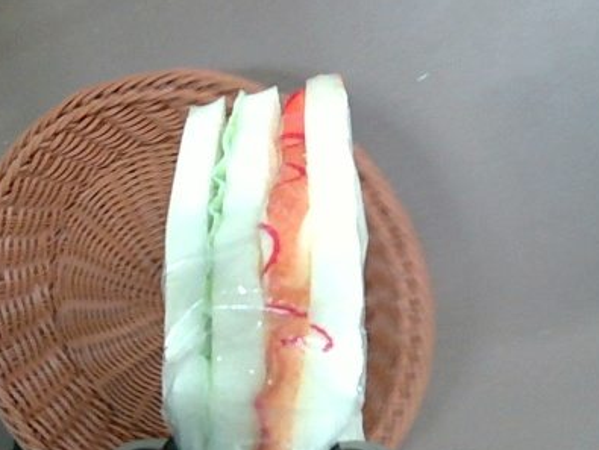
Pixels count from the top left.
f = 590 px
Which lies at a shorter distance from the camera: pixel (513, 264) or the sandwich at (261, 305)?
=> the sandwich at (261, 305)
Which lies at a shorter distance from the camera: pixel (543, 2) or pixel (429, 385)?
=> pixel (543, 2)
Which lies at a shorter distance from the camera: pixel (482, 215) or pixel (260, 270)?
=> pixel (260, 270)
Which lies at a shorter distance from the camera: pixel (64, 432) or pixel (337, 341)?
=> pixel (337, 341)
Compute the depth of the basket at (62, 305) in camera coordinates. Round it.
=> 41 cm
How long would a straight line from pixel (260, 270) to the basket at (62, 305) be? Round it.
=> 32 cm
